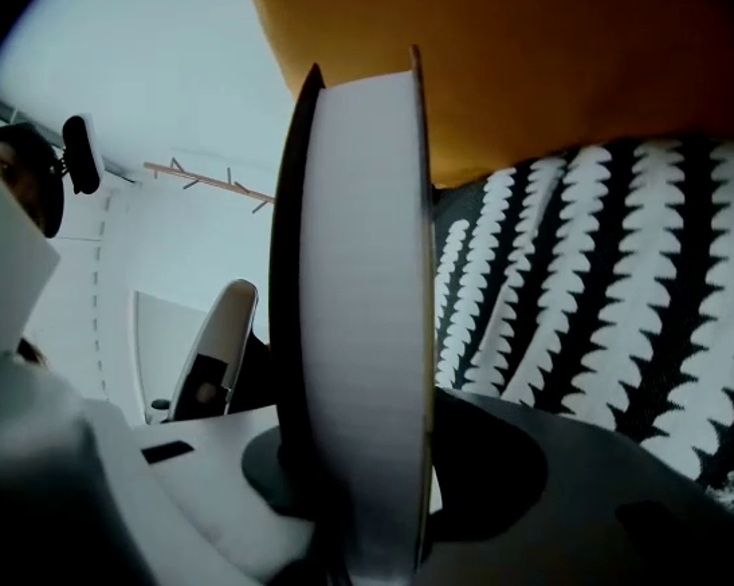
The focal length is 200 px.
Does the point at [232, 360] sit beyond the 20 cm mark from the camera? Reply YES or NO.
NO

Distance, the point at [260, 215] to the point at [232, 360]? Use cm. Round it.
approx 197 cm

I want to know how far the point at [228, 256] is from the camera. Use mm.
It's roughly 1718 mm from the lens.

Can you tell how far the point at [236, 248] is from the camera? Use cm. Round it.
Depth: 172 cm.

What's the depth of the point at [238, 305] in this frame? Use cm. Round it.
Approximately 13 cm.

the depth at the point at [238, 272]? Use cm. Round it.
The depth is 177 cm.

